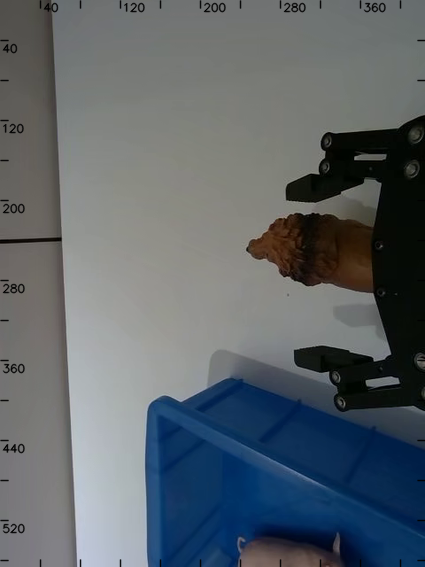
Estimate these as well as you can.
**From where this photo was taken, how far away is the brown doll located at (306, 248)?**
The depth is 0.152 m.

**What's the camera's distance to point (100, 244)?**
Around 0.347 m.

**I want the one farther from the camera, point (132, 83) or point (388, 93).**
point (132, 83)

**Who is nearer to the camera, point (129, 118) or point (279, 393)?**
Point (279, 393), it seems.

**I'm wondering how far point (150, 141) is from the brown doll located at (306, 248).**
About 0.187 m apart.

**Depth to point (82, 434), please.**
Around 0.428 m.

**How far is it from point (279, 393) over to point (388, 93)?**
Roughly 0.190 m.

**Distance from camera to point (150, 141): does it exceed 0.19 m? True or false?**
True

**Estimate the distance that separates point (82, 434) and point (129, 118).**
I'd say 0.364 m.

